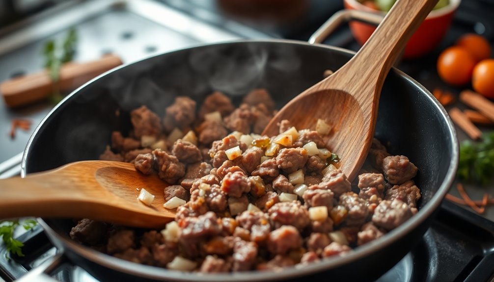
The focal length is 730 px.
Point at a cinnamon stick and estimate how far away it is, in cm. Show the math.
Position in the image: (465, 123)
Edges: (450, 109), (480, 137)
Size in the image = sqrt((480 - 450)^2 + (137 - 109)^2) = 41 px
Physical size: about 3.1 cm
Depth = focal length * physical size / size in the image = 730 * 3.1 / 41 = 55.2 cm
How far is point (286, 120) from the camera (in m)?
0.48
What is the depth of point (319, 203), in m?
0.41
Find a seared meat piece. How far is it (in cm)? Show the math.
Position in the image: (391, 214)
Edges: (372, 219), (409, 208)
Size in the image = sqrt((409 - 372)^2 + (219 - 208)^2) = 39 px
Physical size: about 2.2 cm
Depth = focal length * physical size / size in the image = 730 * 2.2 / 39 = 41.2 cm
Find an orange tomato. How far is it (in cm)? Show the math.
Position in the image: (455, 65)
Edges: (451, 47), (460, 85)
Size in the image = sqrt((460 - 451)^2 + (85 - 47)^2) = 39 px
Physical size: about 3.2 cm
Depth = focal length * physical size / size in the image = 730 * 3.2 / 39 = 59.9 cm
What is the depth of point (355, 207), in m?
0.41
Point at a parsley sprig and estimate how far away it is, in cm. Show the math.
Position in the image: (59, 60)
Edges: (50, 98), (70, 28)
Size in the image = sqrt((70 - 50)^2 + (98 - 28)^2) = 73 px
Physical size: about 6.2 cm
Depth = focal length * physical size / size in the image = 730 * 6.2 / 73 = 62.0 cm
